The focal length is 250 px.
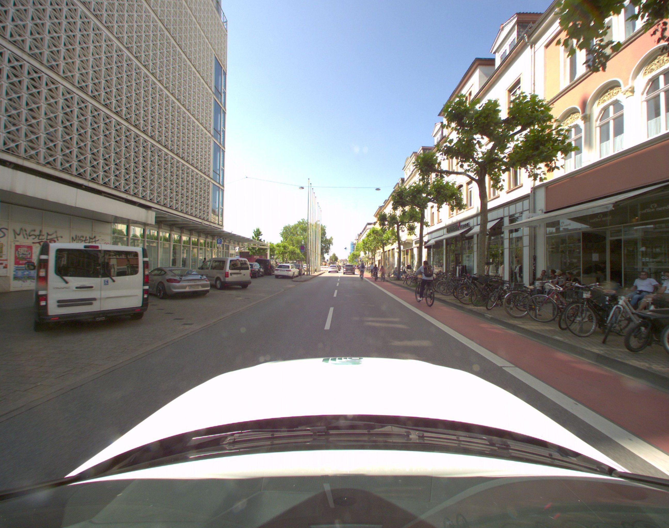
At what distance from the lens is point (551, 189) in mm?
12398

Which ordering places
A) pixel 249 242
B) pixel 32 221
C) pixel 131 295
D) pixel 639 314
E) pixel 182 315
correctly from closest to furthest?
1. pixel 639 314
2. pixel 131 295
3. pixel 182 315
4. pixel 32 221
5. pixel 249 242

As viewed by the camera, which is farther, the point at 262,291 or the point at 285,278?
the point at 285,278

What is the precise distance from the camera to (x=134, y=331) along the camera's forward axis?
5750 mm

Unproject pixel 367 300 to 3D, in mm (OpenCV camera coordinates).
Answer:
(1203, 1622, 10685)

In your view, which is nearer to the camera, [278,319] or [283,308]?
[278,319]

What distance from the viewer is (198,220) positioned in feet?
72.8

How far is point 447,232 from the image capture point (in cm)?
2371

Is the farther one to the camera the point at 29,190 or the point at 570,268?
the point at 570,268

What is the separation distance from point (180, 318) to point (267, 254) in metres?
41.8

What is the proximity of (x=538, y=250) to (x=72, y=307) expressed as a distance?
17.9m

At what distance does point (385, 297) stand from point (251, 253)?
33081mm

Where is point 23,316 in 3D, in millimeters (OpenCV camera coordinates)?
(-8465, 1440, 6705)

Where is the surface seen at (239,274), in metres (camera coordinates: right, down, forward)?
(-5.58, 0.68, 13.99)

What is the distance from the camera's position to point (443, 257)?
963 inches

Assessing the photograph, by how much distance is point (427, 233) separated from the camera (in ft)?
98.0

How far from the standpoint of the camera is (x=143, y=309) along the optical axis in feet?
20.3

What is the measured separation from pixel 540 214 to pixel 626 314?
10231mm

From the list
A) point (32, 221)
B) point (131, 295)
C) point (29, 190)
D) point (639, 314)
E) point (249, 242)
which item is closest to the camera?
point (639, 314)

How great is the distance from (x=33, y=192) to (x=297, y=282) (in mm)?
14962

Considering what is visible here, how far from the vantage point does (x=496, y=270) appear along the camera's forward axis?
1717 cm

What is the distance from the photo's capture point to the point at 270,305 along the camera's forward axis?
382 inches

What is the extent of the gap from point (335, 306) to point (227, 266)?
24.3ft
